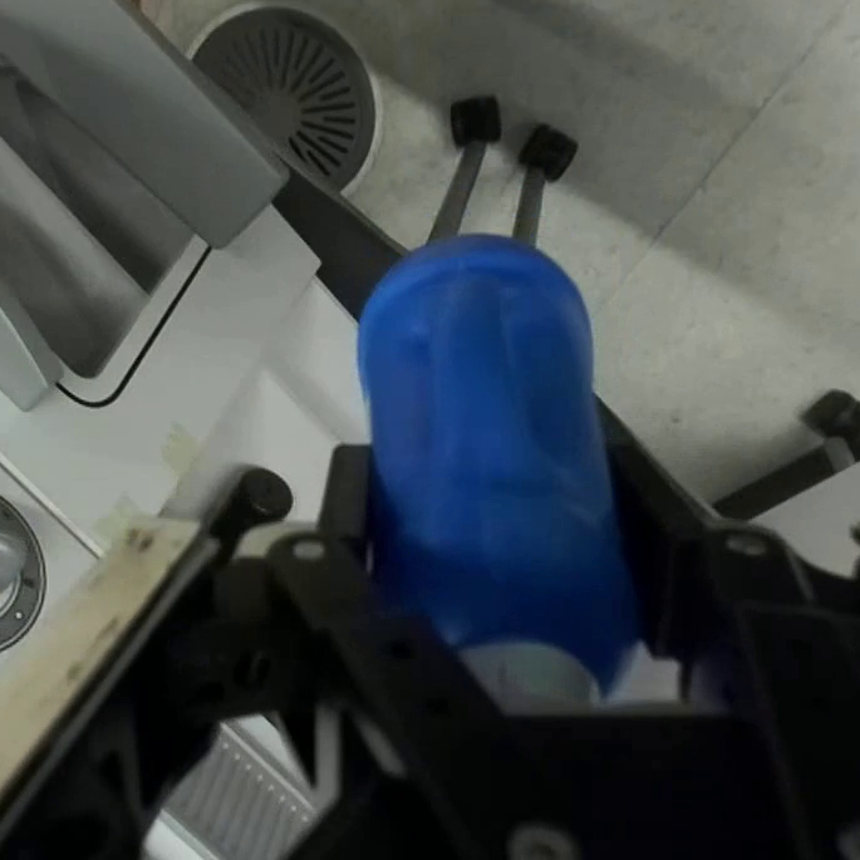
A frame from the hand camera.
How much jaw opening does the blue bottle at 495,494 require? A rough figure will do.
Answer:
The blue bottle at 495,494: about 4cm.
